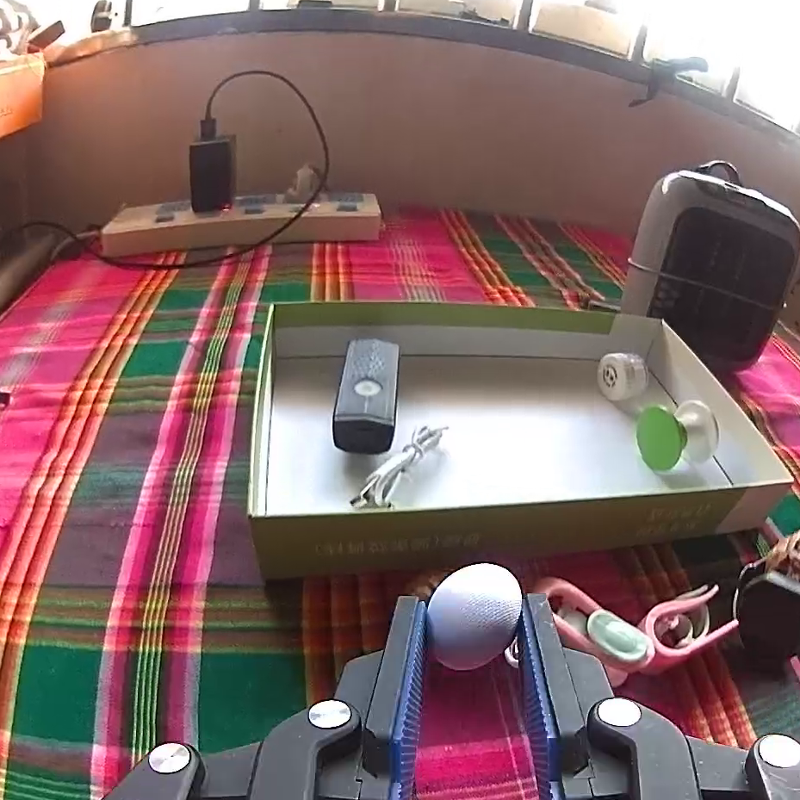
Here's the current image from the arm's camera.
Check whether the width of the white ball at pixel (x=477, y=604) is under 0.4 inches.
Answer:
nope
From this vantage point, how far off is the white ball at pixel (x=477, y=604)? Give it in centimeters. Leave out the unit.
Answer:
11.4
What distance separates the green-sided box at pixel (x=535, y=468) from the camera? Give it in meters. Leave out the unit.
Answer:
0.249
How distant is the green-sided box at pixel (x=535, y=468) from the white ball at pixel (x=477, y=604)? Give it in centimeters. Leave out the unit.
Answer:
14.2
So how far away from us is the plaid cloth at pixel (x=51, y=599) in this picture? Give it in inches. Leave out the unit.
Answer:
6.1
